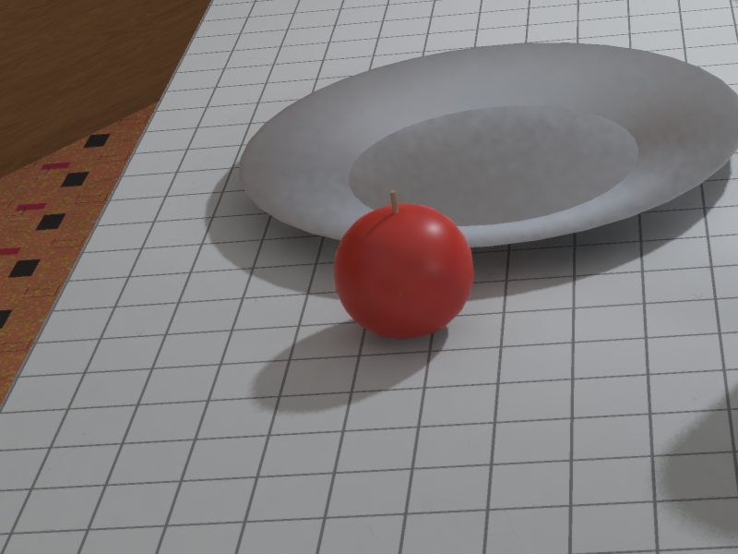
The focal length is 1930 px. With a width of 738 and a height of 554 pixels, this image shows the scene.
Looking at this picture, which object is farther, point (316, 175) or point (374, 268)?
point (316, 175)

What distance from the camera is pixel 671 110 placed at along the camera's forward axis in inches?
39.86

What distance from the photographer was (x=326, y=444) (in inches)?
30.70

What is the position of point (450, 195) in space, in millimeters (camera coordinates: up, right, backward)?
(41, 41, -970)

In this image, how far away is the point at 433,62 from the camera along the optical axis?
3.616ft

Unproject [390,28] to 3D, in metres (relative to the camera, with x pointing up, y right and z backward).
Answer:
(0.157, 0.014, -1.218)

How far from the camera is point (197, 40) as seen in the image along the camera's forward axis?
4.083ft

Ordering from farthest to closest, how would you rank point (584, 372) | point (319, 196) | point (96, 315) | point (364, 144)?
point (364, 144)
point (319, 196)
point (96, 315)
point (584, 372)

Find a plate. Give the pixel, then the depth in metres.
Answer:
[496, 140], 1.025 metres

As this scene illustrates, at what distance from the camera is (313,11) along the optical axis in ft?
4.154

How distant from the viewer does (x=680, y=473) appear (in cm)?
72.9

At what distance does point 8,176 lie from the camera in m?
3.192

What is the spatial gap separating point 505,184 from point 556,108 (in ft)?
0.322

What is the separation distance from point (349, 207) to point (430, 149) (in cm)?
8.1

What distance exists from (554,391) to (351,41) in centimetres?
46.3

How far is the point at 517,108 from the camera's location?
3.482 feet

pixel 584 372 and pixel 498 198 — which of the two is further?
pixel 498 198

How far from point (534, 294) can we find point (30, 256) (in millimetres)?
2110
